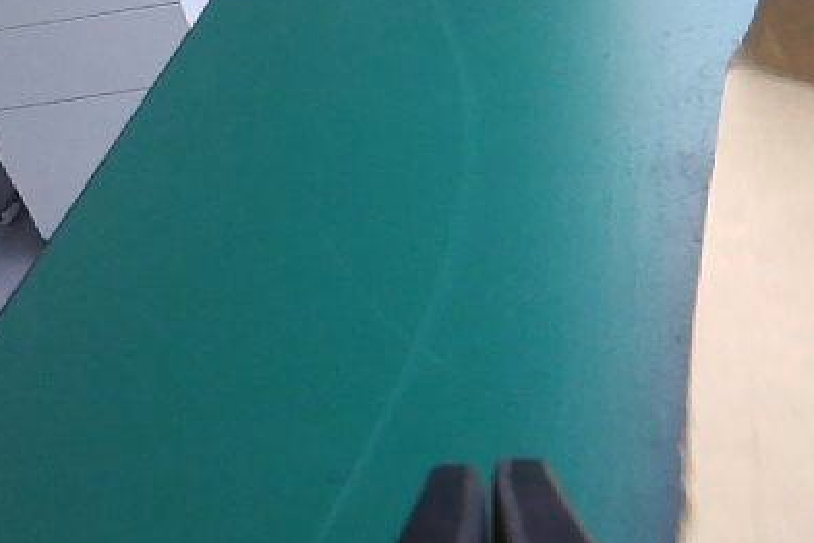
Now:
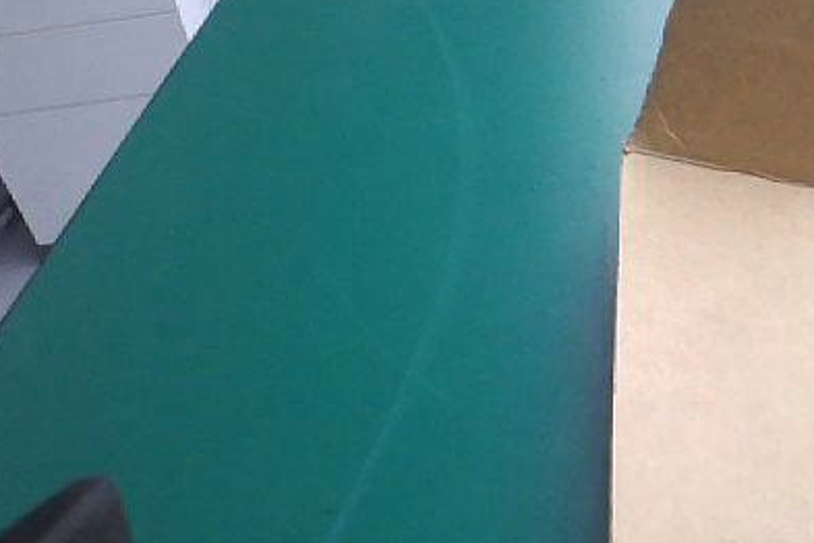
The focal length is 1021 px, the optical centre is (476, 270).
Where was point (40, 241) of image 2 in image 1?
[44, 234]
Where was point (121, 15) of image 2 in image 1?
[123, 6]
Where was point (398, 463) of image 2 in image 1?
[403, 435]
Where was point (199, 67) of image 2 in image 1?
[200, 48]
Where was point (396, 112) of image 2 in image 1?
[398, 90]
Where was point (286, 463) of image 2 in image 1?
[291, 437]
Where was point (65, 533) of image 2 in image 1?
on the gripper
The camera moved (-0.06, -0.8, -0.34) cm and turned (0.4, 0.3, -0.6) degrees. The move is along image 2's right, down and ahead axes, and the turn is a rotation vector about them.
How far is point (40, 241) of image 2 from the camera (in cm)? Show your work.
In image 1: (44, 234)
Lens distortion: small
Corrected for the turn = (44, 234) rotated by (-0.4, -0.3, 0.6) degrees = (38, 237)
Disparity in y = 237 - 241 = -4 px, too small to triangulate
Estimated depth ≈ 190.5 cm
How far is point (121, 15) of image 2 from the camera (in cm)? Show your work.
In image 1: (123, 6)
Lens distortion: small
Corrected for the turn = (123, 6) rotated by (-0.4, -0.3, 0.6) degrees = (120, 9)
Disparity in y = 9 - 15 = -6 px, too small to triangulate
Estimated depth ≈ 160.3 cm
